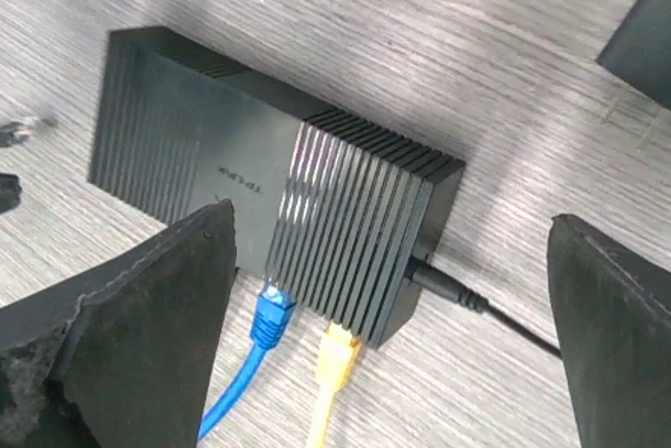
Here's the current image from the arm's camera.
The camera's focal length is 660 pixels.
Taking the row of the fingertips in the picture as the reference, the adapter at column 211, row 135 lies above it.
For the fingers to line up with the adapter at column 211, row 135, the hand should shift 6.3 cm to the left.
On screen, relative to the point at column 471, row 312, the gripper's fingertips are higher.
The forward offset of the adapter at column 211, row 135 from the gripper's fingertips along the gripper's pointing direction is 7.1 cm.
